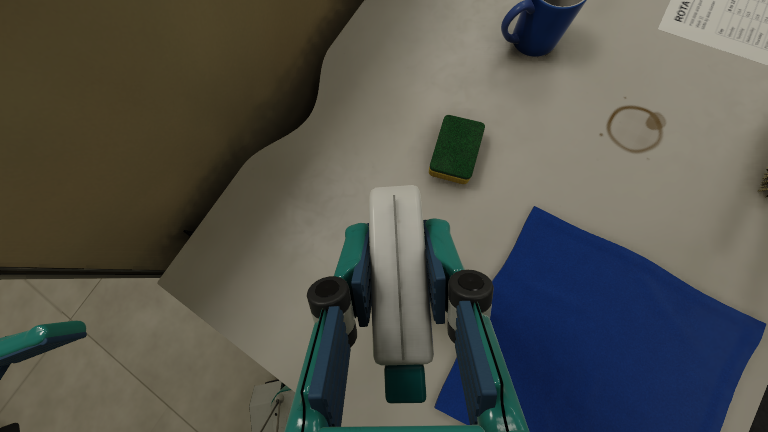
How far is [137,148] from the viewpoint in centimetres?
36.9

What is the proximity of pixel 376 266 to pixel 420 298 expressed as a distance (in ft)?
0.072

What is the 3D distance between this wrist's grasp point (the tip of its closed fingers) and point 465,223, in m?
0.332

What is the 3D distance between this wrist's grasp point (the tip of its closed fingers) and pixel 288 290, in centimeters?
36.1

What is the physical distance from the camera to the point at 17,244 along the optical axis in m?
0.314

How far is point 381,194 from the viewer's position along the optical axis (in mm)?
131

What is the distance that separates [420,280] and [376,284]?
0.018m

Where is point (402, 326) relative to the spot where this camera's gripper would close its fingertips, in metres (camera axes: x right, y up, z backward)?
(0.000, -0.023, 0.023)

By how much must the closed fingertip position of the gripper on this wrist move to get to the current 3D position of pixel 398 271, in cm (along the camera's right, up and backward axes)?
(-0.1, -0.3, 1.8)

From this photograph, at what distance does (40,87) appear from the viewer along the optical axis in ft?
0.875

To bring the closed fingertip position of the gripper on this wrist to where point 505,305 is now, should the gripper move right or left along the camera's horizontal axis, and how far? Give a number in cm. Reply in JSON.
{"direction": "right", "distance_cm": 16.7}

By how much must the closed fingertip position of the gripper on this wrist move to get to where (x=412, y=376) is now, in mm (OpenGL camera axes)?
(4, -42, 23)

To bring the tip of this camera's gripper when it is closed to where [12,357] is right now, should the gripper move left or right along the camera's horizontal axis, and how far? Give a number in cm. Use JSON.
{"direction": "left", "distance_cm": 23.0}

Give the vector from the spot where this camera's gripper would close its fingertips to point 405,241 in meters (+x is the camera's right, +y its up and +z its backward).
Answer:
(0.002, 0.009, 0.013)

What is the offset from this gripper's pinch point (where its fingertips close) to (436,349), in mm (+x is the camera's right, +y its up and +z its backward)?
(68, -171, -277)

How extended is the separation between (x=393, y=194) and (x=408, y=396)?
0.082 m

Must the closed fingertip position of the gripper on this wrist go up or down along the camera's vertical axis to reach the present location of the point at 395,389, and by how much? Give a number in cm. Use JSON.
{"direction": "down", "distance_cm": 4.7}

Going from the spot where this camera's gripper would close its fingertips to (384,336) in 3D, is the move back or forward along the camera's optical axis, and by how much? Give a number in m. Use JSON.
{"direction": "back", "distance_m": 0.022}

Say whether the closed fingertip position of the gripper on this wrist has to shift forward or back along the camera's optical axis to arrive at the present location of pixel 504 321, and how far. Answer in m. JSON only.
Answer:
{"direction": "forward", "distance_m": 0.272}

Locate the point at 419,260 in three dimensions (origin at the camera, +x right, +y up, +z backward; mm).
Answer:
(15, -18, -119)
